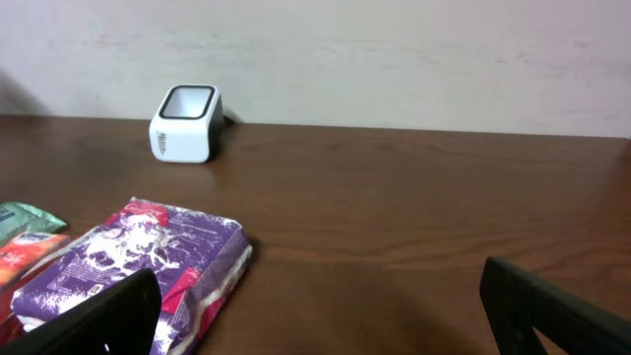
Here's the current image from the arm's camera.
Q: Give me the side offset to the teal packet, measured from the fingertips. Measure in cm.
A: Left by 29.9 centimeters.
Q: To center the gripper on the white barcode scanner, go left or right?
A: Left.
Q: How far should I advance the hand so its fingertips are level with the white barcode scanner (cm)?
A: ~37.8 centimeters.
